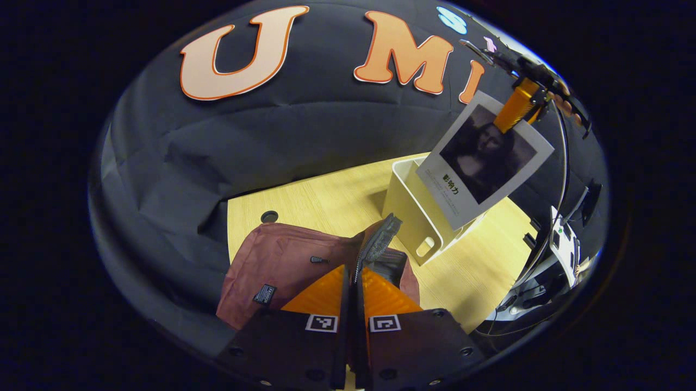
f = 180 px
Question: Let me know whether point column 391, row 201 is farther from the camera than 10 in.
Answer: yes

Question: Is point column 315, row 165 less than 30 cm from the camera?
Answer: no

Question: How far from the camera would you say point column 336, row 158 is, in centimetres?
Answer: 60.7 cm

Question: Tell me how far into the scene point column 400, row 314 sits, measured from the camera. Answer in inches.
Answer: 2.6 in

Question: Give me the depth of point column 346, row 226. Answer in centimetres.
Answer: 50.5 cm

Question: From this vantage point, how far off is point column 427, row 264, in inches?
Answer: 16.1 in

